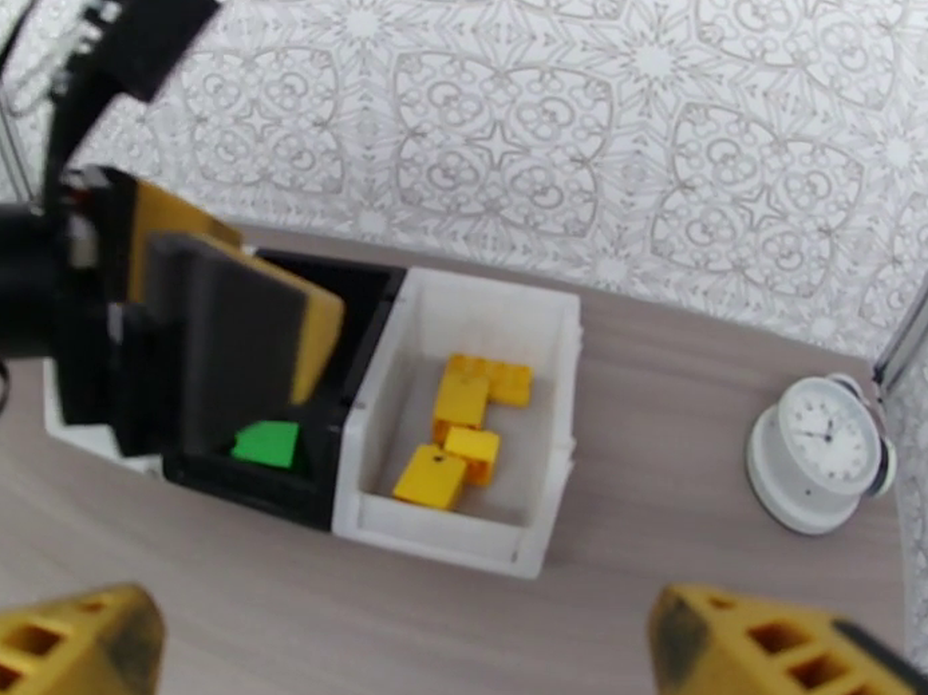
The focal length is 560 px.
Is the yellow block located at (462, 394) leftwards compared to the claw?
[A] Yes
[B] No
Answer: [B] No
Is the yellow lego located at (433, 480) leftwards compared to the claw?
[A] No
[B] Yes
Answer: [A] No
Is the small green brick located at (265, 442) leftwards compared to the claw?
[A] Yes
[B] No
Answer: [A] Yes
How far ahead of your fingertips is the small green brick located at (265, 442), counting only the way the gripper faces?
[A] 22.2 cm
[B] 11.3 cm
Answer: [A] 22.2 cm
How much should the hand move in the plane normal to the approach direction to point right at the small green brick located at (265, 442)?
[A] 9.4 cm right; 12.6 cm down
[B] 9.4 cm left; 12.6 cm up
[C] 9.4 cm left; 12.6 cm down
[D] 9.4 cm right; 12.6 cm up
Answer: [C] 9.4 cm left; 12.6 cm down
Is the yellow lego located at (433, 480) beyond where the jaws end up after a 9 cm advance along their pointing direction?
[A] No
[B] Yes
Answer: [B] Yes
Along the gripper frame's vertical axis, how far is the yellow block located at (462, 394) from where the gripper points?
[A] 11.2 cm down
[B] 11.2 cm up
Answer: [A] 11.2 cm down
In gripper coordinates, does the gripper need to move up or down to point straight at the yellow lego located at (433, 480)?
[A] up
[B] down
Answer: [B] down
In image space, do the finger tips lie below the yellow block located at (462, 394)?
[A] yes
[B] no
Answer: [A] yes
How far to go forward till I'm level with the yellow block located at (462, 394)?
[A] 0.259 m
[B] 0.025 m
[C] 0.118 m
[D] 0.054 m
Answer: [A] 0.259 m
